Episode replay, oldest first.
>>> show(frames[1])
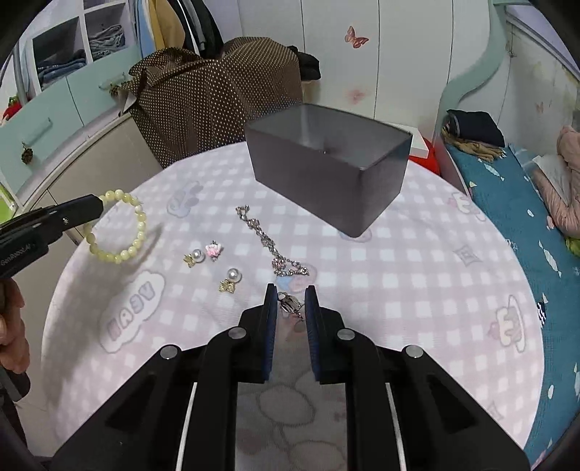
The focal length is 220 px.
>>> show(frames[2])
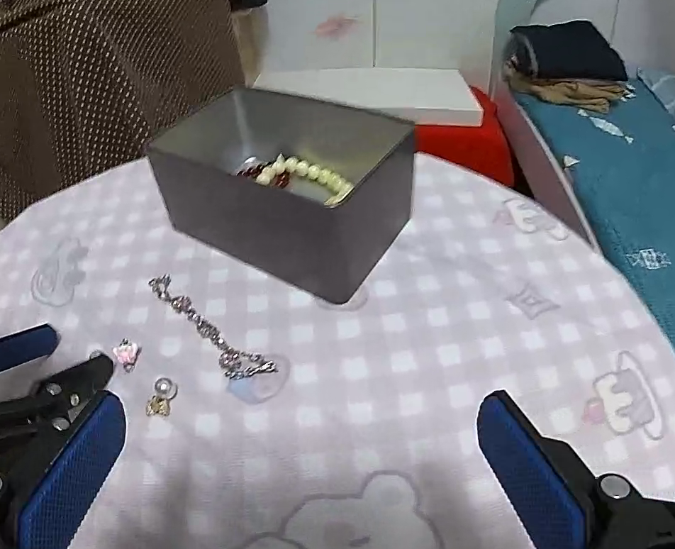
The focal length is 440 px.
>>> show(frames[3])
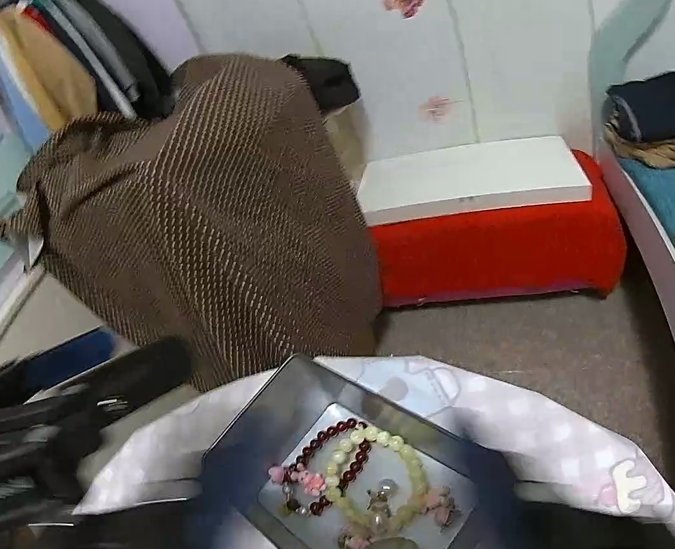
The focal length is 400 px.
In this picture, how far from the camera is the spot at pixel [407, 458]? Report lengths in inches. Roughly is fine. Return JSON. {"result_in": 9}
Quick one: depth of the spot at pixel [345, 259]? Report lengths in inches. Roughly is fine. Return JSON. {"result_in": 36}
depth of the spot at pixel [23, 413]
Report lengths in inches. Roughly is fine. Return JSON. {"result_in": 3}
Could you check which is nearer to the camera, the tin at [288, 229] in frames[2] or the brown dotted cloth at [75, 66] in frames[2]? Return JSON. {"result": "tin"}
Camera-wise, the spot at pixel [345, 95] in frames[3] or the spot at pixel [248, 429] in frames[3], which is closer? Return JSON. {"result": "spot at pixel [248, 429] in frames[3]"}
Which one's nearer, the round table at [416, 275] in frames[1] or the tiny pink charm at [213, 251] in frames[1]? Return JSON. {"result": "round table"}
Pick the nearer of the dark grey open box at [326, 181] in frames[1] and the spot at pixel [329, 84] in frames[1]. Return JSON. {"result": "dark grey open box at [326, 181] in frames[1]"}
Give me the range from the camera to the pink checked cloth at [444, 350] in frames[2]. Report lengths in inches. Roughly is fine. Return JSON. {"result_in": 9}
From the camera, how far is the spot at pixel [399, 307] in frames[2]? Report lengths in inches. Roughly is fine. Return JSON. {"result_in": 9}
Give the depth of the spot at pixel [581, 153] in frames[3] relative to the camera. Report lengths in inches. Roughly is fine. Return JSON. {"result_in": 41}
